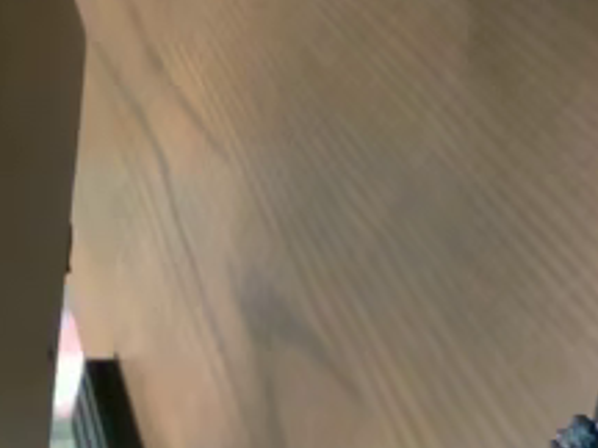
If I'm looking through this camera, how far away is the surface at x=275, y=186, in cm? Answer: 37 centimeters
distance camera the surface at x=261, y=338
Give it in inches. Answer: 15 inches
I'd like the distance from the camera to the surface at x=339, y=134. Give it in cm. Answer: 33 centimeters
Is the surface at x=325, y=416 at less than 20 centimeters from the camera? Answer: no
